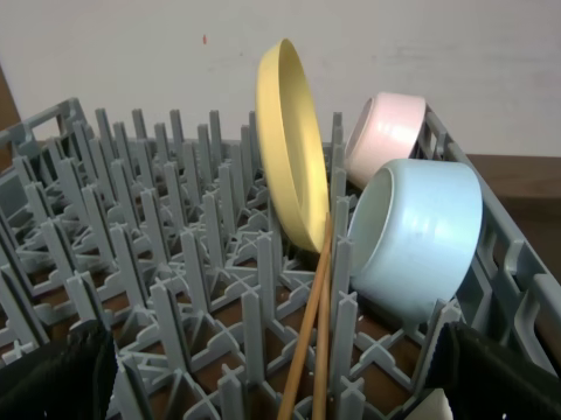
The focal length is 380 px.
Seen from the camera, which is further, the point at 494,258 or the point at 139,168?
the point at 139,168

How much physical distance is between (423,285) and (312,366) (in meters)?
0.095

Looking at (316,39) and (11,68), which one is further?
(11,68)

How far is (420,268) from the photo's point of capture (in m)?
0.225

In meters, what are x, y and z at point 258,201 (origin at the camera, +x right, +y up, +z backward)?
(-0.025, 0.010, -0.442)

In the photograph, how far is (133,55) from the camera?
1.873 feet

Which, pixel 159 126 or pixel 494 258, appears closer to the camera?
pixel 494 258

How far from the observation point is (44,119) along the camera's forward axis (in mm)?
475

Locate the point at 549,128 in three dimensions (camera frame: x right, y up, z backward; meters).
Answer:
(0.395, 0.119, -0.563)

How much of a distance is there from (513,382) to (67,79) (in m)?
0.702

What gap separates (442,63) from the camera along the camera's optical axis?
0.535 meters

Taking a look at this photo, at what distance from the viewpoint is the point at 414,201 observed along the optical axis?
0.232 metres

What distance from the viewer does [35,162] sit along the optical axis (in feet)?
1.505

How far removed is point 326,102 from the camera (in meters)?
0.578

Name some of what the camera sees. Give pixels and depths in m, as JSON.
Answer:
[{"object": "chopsticks", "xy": [323, 338], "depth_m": 0.248}]

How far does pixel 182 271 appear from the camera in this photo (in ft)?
1.131

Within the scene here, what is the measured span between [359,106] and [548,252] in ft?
1.034

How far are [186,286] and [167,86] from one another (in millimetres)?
387
